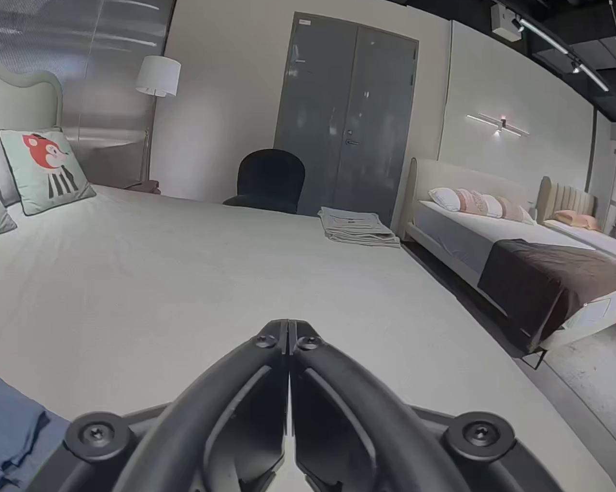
Depth-wise, of pixel [253, 166] and pixel [493, 122], the nearer is pixel [253, 166].
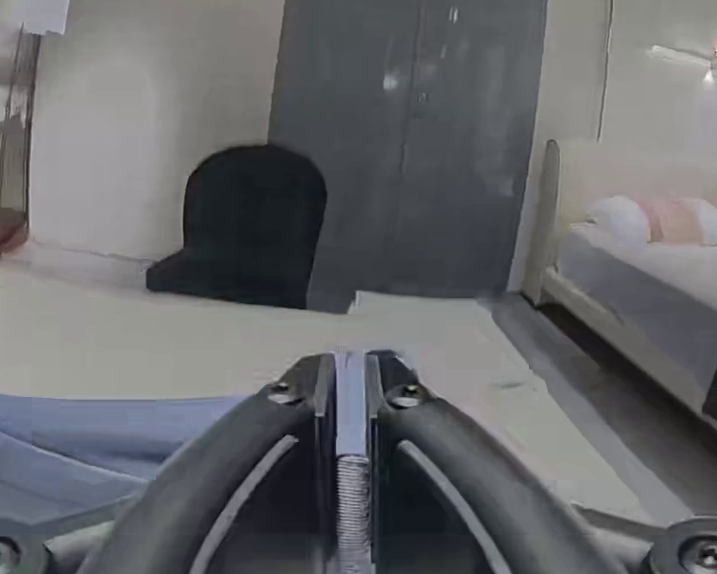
Depth-wise, of pixel [651, 264] and pixel [704, 383], the nearer is pixel [704, 383].
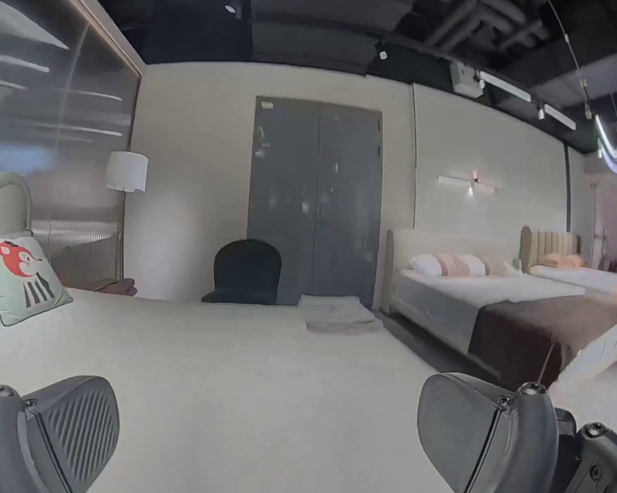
Depth-wise, of pixel [383, 112] and pixel [213, 365], the nearer is pixel [213, 365].
